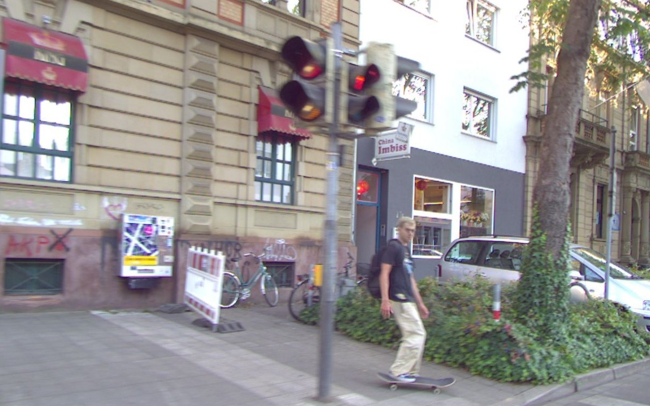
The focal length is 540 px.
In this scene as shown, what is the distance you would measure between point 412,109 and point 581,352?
390cm

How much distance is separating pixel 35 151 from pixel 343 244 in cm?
681

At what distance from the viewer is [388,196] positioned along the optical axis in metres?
14.2

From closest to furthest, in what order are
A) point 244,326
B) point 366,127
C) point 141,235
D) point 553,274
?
point 366,127 → point 553,274 → point 244,326 → point 141,235

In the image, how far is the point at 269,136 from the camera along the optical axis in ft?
38.2

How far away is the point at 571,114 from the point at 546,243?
5.51 feet

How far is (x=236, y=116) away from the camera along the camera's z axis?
10871 millimetres

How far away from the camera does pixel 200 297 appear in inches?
329

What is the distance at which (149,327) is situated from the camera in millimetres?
7367

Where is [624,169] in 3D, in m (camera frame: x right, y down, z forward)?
(13.14, -1.36, 24.60)

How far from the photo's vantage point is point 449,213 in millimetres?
16060

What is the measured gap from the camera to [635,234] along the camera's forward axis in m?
26.0

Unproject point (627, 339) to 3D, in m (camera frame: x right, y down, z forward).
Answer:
(4.33, 1.89, 7.83)

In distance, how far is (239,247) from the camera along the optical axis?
1066 centimetres

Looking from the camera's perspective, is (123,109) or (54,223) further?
(123,109)

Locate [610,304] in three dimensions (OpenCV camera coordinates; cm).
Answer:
(432, 149, 832)

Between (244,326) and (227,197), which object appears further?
(227,197)

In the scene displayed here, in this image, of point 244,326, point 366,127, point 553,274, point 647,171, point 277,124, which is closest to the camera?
point 366,127

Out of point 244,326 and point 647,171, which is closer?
point 244,326

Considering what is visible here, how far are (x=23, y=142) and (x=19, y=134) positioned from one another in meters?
0.13

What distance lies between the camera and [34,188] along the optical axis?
27.0 feet

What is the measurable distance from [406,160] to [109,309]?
8888mm

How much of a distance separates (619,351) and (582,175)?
52.1ft
